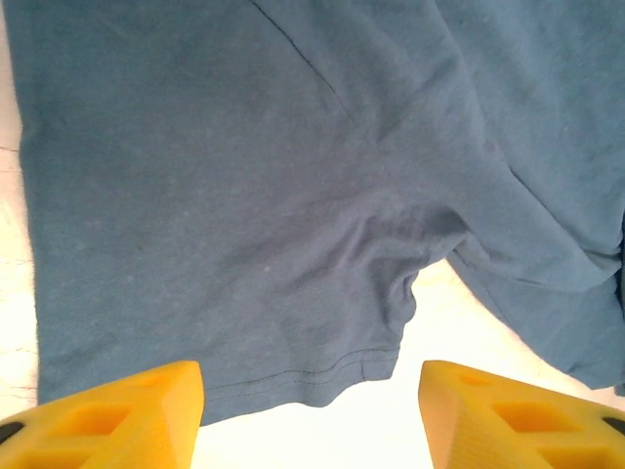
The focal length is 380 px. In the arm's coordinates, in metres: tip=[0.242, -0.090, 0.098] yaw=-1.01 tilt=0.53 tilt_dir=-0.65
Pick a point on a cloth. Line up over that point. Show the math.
Cloth: at (248, 170)
Spot straight below the gripper: (215, 273)
Offset right in the image ≈ 0.017 m
Offset up in the image ≈ 0.042 m
Image right, in the arm's axes = (cos(yaw), sin(yaw)) = (cos(-1.01), sin(-1.01)) = (0.532, -0.847)
Image up, in the arm's axes = (-sin(yaw), cos(yaw)) = (0.847, 0.532)
Move = offset right × image right + offset up × image up = 0.017 × (0.532, -0.847) + 0.042 × (0.847, 0.532) = (0.045, 0.008) m
Target = tip + move = (0.242, -0.090) + (0.045, 0.008) = (0.287, -0.082) m
Distance to move = √(0.045² + 0.008²) = 0.046 m
Lined up before moving (within 0.02 m)? 0.046 ≥ 0.02, so no
